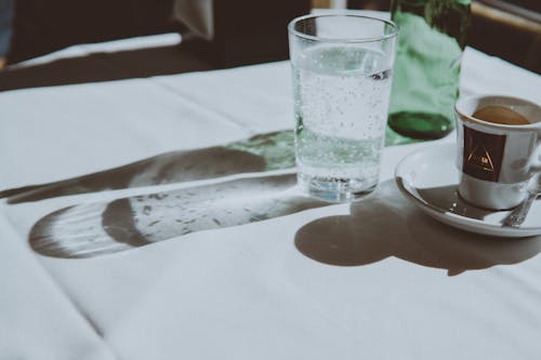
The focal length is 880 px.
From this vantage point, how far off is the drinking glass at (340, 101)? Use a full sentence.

In this image, the depth of the drinking glass at (340, 101) is roughly 22.1 inches.

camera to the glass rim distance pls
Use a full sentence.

The camera's distance to the glass rim comes out to 20.9 inches.

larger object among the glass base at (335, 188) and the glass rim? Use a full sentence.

Of the glass base at (335, 188) and the glass rim, the object with the longer maximum extent is the glass rim.

